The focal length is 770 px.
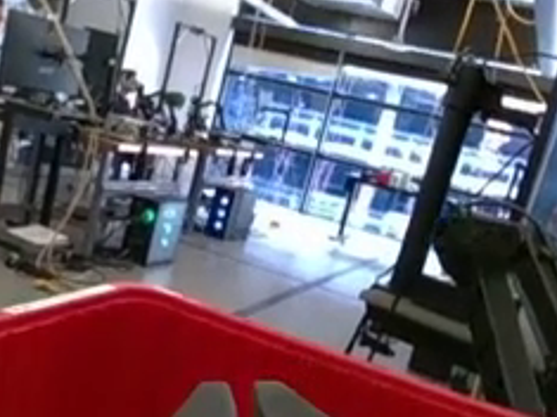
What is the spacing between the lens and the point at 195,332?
662mm

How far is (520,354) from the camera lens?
0.778 metres

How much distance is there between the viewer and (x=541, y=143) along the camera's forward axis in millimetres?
1225

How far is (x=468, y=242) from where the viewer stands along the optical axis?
83.8 cm

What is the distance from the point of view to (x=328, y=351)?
0.652 meters

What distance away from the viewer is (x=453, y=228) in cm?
85.3

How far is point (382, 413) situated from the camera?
2.071 feet

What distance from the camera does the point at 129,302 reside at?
0.640 m
